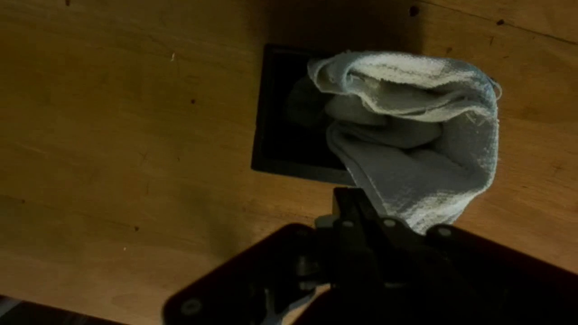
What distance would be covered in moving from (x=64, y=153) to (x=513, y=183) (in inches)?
18.95

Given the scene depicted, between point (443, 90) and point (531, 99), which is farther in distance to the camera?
point (531, 99)

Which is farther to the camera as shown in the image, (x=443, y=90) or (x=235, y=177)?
(x=235, y=177)

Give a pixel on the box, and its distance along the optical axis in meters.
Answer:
(302,170), 0.209 meters

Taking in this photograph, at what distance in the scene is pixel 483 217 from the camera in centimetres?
36.2

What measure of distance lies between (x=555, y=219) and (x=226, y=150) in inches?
14.29

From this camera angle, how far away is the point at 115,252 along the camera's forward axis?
40.2cm

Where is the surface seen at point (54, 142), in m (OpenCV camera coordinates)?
(-0.256, -0.023, 0.359)

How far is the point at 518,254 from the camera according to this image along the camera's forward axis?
0.11 metres

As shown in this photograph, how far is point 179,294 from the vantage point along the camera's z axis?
89 mm

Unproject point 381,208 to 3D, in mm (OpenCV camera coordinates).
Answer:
(54, 26, 196)

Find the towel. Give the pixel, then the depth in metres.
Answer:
(424, 167), 0.203 metres

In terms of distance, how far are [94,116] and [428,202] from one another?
1.090 feet

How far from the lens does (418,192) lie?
0.19 meters

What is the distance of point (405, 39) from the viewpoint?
30.6cm

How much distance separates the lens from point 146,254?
15.80 inches

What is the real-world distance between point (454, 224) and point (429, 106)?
0.746 ft

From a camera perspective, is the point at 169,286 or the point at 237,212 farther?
the point at 169,286

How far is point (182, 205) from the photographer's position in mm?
376
